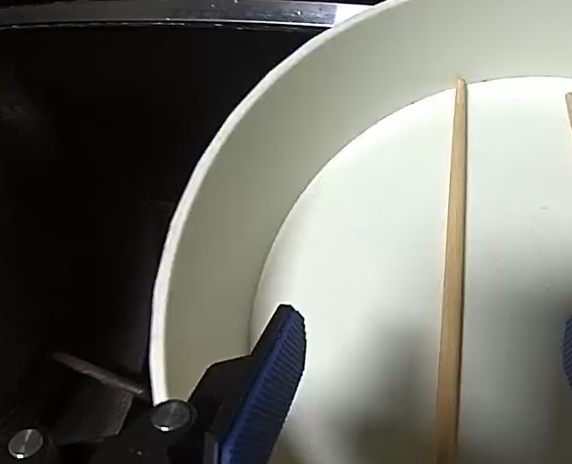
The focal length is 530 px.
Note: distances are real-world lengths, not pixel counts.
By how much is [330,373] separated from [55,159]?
0.480ft

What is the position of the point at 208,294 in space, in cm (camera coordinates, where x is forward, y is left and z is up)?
(17.8, 2.7, -2.1)

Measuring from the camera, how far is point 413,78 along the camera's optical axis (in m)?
0.228

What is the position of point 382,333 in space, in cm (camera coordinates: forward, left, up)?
(19.2, -3.5, -3.8)

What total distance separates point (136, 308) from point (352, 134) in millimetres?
123

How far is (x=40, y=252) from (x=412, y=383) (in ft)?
0.471

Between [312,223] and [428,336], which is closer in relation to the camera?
[428,336]

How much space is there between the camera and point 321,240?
0.216 m

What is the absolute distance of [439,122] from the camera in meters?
0.231

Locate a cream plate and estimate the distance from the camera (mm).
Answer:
(231, 166), 186 mm

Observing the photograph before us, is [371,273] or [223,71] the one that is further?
[223,71]

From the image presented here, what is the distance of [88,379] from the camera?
0.189m

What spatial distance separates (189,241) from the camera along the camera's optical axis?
16.8 cm

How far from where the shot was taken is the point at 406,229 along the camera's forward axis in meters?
0.210

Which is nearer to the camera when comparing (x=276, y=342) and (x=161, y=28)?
(x=276, y=342)

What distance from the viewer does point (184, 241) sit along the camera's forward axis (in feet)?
0.543

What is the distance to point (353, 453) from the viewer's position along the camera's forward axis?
17.4 centimetres

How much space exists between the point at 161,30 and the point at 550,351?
12.68 inches
